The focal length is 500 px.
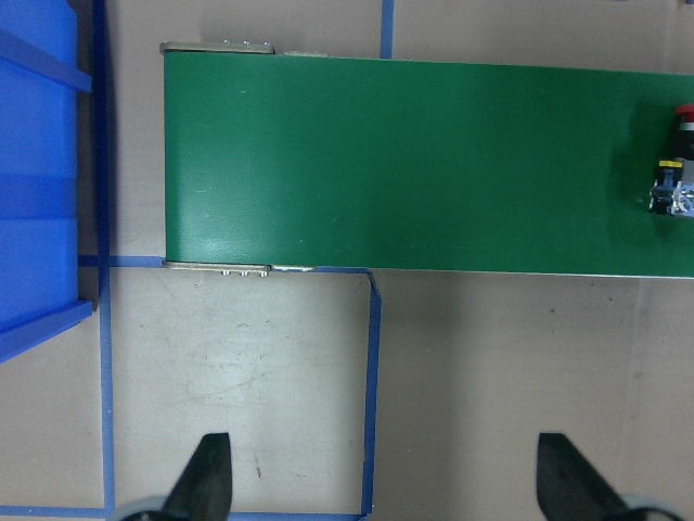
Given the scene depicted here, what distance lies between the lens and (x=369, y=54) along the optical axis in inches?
16.68

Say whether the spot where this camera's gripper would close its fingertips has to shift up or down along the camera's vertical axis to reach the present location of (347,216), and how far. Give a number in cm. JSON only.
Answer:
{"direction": "up", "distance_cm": 9.0}

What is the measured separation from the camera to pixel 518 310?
1.490 feet

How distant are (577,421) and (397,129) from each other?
0.321 m

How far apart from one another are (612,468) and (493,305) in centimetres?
19.9

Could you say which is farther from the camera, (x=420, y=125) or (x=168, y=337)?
(x=168, y=337)

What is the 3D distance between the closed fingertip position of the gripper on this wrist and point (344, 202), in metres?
0.232

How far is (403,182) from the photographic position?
0.368m

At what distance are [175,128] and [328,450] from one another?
1.018 feet

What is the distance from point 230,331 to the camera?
0.451 meters

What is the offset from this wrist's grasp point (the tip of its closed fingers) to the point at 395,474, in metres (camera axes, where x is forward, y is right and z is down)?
(0.310, 0.029, 0.144)

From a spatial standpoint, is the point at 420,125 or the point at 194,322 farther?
the point at 194,322

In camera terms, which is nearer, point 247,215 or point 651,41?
point 247,215

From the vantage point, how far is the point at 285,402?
460 mm

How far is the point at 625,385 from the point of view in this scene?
0.466m

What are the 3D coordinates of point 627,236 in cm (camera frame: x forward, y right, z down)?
(37.4, 20.5, -1.8)

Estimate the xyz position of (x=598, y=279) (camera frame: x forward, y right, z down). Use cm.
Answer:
(45.1, 22.2, 1.8)

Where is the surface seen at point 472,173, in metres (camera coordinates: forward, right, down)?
(0.367, 0.088, -0.063)

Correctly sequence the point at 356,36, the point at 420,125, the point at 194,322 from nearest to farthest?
the point at 420,125 → the point at 356,36 → the point at 194,322

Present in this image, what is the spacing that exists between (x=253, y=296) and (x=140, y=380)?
0.129 meters

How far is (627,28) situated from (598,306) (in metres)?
0.242

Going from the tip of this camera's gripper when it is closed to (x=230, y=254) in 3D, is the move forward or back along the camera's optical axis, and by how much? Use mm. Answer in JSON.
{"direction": "forward", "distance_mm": 213}

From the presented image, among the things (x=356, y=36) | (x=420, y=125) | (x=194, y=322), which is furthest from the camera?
(x=194, y=322)

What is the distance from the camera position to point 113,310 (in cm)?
44.6

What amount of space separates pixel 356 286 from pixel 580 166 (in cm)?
20.4

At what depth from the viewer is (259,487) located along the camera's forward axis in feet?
1.540

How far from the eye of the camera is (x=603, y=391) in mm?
466
